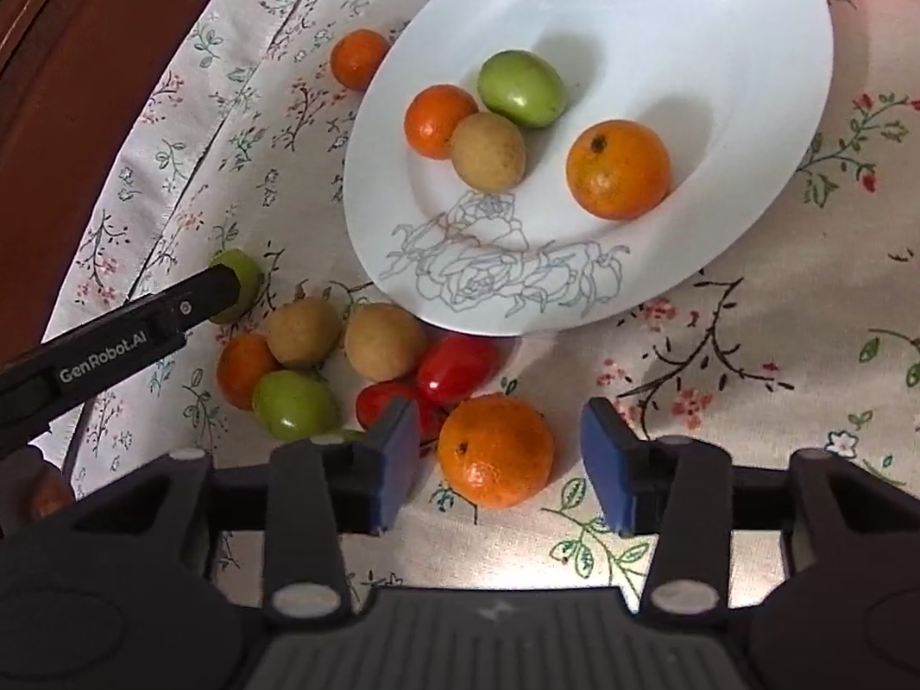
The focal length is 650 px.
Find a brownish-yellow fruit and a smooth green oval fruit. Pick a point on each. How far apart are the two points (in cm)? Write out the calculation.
Brownish-yellow fruit: pixel (385, 341), depth ≈ 21.0 cm
Smooth green oval fruit: pixel (519, 84), depth ≈ 21.9 cm
Difference across the image ≈ 9.9 cm
Depth difference = 21.9 - 21.0 = 0.9 cm
Distance = √(difference across the image² + depth difference²) = √(9.9² + 0.9²) = 9.9 cm
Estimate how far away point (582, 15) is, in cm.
25.0
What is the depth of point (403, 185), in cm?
25.9
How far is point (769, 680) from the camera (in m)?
0.043
